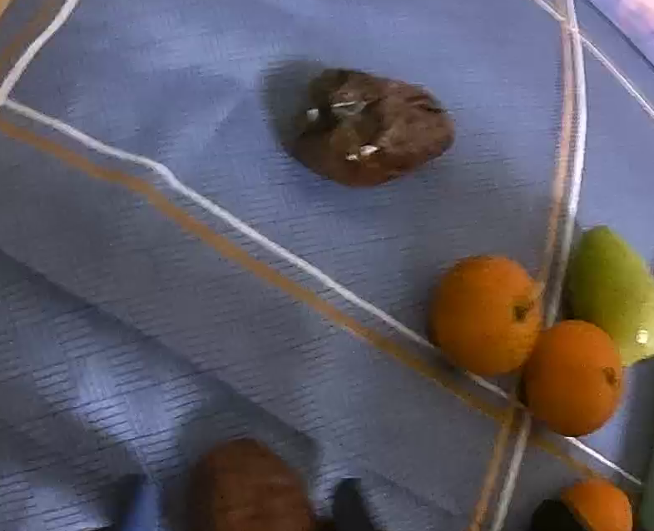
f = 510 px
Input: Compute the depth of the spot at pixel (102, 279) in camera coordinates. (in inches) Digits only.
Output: 4.7
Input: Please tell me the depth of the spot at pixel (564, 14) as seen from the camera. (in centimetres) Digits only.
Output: 25.9
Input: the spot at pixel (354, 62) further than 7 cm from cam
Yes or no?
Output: Yes.
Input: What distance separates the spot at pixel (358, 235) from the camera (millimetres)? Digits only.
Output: 153
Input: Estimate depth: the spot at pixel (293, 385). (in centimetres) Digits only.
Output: 13.2
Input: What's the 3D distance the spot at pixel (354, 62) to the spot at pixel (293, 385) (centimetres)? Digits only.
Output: 11.4
